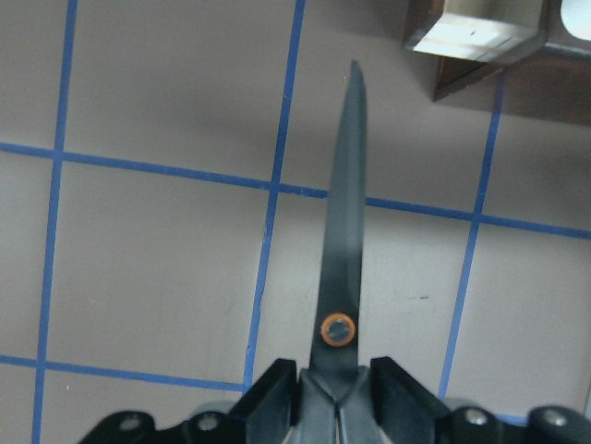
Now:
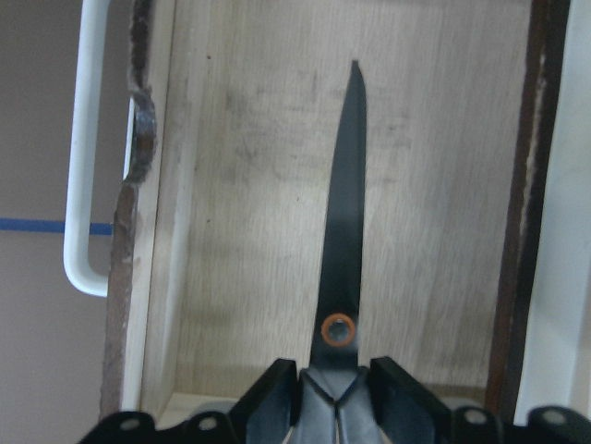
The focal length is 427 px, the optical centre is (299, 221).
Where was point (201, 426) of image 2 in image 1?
on the gripper
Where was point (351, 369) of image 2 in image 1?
moved
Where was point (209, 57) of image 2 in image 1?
out of view
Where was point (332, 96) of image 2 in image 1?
out of view
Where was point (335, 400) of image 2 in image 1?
moved
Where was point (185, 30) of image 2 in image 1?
out of view
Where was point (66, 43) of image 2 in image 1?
out of view
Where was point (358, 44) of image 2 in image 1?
out of view
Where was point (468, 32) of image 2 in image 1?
out of view
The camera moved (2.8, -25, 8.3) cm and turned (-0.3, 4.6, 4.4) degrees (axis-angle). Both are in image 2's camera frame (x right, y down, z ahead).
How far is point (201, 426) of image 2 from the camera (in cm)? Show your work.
In image 1: it moves with the camera, so can't triangulate
Depth by eye ≈ 10.6 cm
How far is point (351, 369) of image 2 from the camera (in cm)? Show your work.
In image 1: it moved, so can't triangulate
Depth by eye ≈ 14.0 cm
